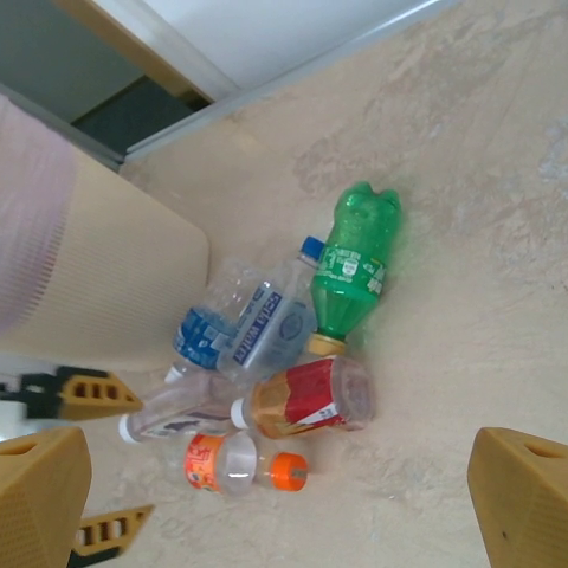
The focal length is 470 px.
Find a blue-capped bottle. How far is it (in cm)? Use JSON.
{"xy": [276, 324], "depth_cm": 43.4}
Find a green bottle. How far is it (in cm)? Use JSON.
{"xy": [347, 283], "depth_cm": 39.5}
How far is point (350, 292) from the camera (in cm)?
39.7
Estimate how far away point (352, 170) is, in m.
0.510
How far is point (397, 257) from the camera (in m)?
0.437
